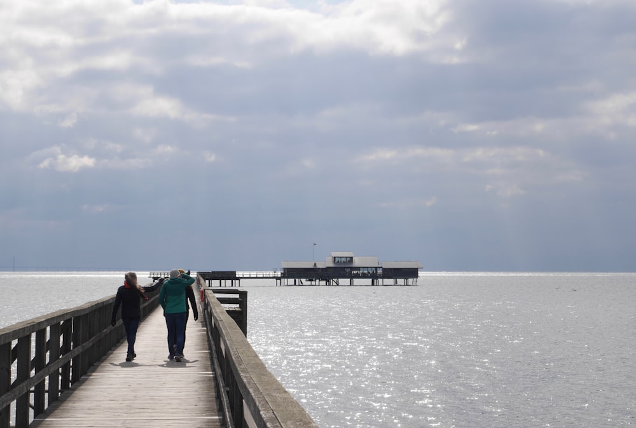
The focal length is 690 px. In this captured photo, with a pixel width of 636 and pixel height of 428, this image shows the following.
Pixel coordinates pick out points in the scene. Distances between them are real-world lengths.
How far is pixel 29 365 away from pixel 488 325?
61723 mm

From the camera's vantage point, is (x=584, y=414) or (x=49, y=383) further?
(x=584, y=414)

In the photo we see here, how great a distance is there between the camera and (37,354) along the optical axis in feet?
26.5

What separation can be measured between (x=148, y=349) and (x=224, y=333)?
28.4 feet

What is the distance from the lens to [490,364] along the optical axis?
3900 cm

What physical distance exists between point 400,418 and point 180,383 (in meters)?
15.3

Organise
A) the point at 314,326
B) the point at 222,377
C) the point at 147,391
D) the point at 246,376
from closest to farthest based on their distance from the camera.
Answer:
1. the point at 246,376
2. the point at 222,377
3. the point at 147,391
4. the point at 314,326

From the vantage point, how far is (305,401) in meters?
26.8

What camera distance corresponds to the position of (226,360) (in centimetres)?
771

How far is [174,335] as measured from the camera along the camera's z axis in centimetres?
1353

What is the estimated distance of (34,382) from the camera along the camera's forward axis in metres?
7.55

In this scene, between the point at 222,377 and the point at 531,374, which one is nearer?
the point at 222,377

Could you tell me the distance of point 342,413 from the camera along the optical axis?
24.9 meters

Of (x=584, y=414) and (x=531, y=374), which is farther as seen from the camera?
(x=531, y=374)

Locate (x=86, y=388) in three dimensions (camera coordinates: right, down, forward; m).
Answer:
(-3.38, 2.56, 10.16)

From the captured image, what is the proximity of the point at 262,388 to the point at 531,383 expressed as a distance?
1215 inches

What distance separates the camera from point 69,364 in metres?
10.1

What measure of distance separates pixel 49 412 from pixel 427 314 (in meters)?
73.1

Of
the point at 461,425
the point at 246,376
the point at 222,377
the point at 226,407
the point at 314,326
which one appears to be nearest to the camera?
the point at 246,376

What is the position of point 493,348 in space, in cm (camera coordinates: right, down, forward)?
(1190, 908, 4700)

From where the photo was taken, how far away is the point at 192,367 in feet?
40.8

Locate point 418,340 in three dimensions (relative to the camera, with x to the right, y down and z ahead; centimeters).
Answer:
(738, 926, 5081)

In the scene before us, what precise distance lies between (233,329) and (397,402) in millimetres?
20699
